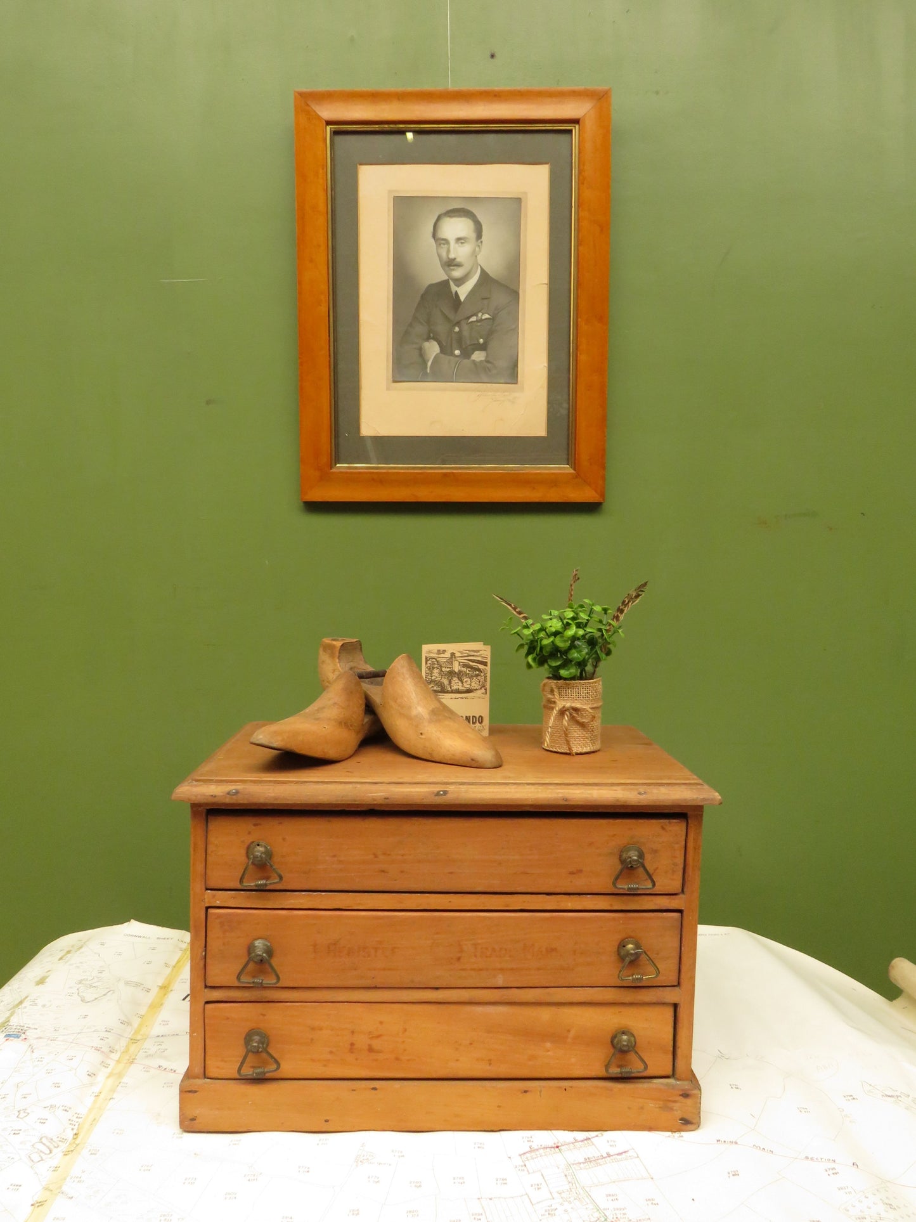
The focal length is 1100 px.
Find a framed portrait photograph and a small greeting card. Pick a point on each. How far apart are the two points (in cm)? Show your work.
Framed portrait photograph: at (453, 295), depth ~ 116.9 cm
Small greeting card: at (461, 680), depth ~ 105.6 cm
Gap in the image plane ~ 40.1 cm
Depth gap = 116.9 - 105.6 = 11.3 cm
Total distance = sqrt(gap in the image plane**2 + depth gap**2) = sqrt(40.1**2 + 11.3**2) = 41.7 cm
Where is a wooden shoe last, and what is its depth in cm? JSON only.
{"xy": [425, 719], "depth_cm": 98.6}
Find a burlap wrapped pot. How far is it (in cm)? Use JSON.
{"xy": [572, 716], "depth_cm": 101.2}
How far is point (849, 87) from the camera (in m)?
1.162
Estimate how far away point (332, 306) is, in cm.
116.5
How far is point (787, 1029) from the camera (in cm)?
104.9
